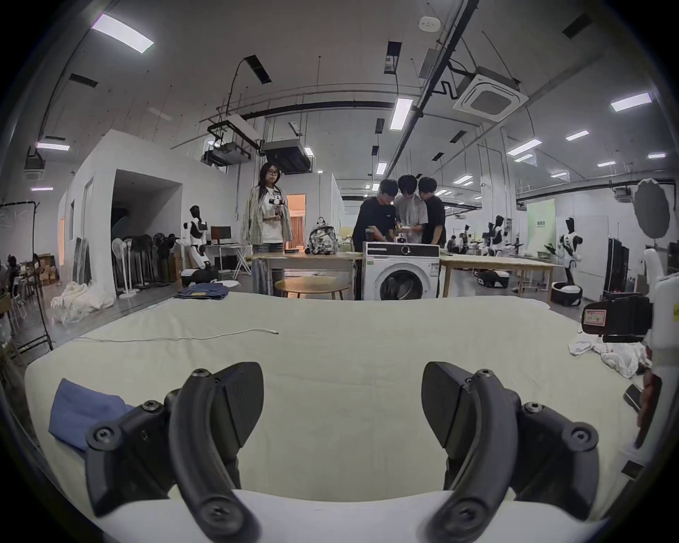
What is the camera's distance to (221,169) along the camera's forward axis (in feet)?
17.353

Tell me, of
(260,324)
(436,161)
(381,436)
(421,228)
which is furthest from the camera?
(436,161)

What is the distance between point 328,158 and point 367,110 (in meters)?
3.499

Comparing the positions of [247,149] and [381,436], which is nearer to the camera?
[381,436]

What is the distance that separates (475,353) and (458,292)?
12.040ft

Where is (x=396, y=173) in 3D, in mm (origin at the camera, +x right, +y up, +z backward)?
(2650, 4601, -8455)

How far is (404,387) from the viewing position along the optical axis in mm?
365

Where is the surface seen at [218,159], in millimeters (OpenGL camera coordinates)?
(-3590, 3326, -4635)

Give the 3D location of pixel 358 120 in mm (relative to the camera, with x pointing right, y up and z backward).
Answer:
(670, 5358, -5799)

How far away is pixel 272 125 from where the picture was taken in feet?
17.298

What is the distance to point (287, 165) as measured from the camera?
17.803 ft

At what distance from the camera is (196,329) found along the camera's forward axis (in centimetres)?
53.5

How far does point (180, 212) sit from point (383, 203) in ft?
15.018

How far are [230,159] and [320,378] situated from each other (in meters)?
6.623

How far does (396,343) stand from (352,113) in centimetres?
732.9

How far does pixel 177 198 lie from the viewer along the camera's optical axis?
11.903ft

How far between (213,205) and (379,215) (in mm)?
5067

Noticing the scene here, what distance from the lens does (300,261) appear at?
1.642 metres

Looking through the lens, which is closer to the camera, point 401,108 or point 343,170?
point 401,108

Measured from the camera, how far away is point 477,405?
61mm

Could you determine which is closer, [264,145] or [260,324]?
[260,324]

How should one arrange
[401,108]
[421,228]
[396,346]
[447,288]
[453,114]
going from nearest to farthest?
[396,346] < [447,288] < [421,228] < [401,108] < [453,114]

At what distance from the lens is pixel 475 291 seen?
3.520m
